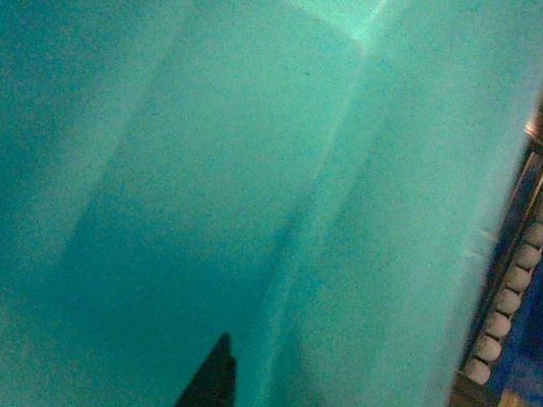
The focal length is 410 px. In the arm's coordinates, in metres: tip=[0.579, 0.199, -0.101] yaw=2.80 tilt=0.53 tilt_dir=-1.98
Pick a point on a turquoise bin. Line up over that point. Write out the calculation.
Turquoise bin: at (141, 180)
Spot straight below the gripper: (256, 310)
Offset right in the image ≈ -0.044 m
Offset up in the image ≈ 0.049 m
Image right, in the arm's axes = (cos(yaw), sin(yaw)) = (cos(2.80), sin(2.80)) = (-0.942, 0.335)
Image up, in the arm's axes = (-sin(yaw), cos(yaw)) = (-0.335, -0.942)
Move = offset right × image right + offset up × image up = -0.044 × (-0.942, 0.335) + 0.049 × (-0.335, -0.942) = (0.025, -0.061) m
Target = tip + move = (0.579, 0.199) + (0.025, -0.061) = (0.604, 0.138) m
Length of the move = √(0.025² + (-0.061)²) = 0.066 m
Lined up to begin with (within 0.02 m)? 0.066 ≥ 0.02, so no
